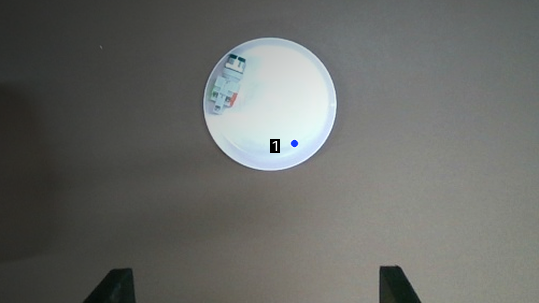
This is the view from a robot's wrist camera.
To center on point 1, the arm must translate right.
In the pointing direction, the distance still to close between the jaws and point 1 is 43.6 cm.
